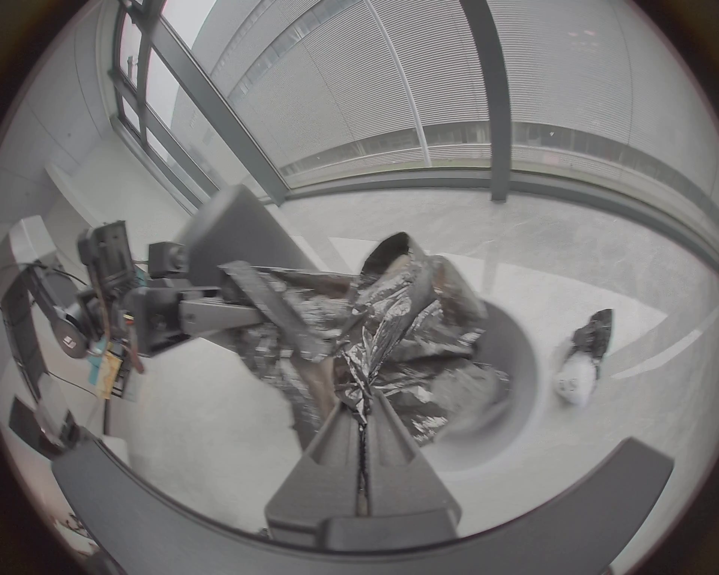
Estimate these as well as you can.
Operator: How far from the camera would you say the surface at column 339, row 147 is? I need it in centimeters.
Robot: 84.9cm
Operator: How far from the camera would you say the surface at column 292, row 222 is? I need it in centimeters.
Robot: 111.4cm
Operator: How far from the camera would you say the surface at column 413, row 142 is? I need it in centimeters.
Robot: 67.1cm
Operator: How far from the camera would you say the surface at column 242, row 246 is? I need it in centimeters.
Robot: 26.9cm
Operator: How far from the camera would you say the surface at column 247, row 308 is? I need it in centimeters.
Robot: 13.6cm
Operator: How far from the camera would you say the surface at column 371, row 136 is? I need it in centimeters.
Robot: 72.6cm
